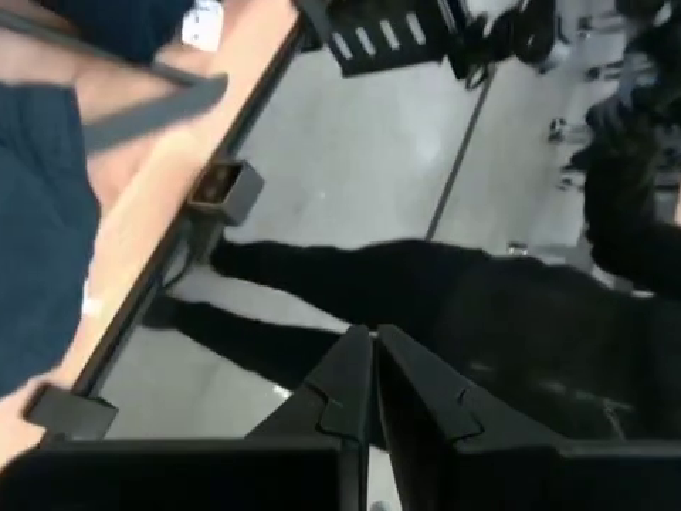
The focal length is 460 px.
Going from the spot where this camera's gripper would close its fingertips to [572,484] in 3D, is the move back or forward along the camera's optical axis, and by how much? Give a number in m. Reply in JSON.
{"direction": "back", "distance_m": 0.074}

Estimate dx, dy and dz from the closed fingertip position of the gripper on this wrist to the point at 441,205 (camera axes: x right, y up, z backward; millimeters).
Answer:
(616, 331, -2746)

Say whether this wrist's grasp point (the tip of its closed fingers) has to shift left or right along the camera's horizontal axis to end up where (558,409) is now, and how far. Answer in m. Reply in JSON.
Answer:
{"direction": "right", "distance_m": 0.261}

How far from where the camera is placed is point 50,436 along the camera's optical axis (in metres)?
0.31

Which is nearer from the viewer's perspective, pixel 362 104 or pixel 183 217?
pixel 183 217

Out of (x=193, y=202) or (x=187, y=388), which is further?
(x=187, y=388)

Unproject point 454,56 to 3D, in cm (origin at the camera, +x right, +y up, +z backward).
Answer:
(17.7, 30.9, -71.6)

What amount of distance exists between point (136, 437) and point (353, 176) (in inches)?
54.99

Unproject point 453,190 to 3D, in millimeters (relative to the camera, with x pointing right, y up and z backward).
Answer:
(721, 414, -2970)

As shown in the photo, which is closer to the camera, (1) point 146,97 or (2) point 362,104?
(1) point 146,97

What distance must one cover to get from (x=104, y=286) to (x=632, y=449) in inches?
14.01

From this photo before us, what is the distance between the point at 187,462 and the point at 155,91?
1.192 feet

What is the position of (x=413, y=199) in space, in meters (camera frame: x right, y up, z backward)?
(0.408, 0.314, -2.594)

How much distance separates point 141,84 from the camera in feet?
1.10

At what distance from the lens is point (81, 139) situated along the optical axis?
0.891 ft

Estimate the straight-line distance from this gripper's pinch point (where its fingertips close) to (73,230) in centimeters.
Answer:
21.7

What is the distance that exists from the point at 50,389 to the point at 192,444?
33.6cm

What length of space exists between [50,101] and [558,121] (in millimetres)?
5017

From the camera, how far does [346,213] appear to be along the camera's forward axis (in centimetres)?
212.7

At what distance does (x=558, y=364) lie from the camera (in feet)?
1.92

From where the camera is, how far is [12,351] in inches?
8.99

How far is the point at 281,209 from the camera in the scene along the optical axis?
180.7 cm

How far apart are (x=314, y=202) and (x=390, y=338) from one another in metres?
1.88

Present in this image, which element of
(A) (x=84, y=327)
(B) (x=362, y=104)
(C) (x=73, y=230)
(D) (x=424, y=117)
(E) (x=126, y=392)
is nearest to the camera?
(C) (x=73, y=230)

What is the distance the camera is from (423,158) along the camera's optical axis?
2.64 metres

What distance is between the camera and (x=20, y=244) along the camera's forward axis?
23.2 cm

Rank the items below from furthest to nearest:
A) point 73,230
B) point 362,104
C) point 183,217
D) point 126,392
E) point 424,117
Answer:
1. point 424,117
2. point 362,104
3. point 126,392
4. point 183,217
5. point 73,230
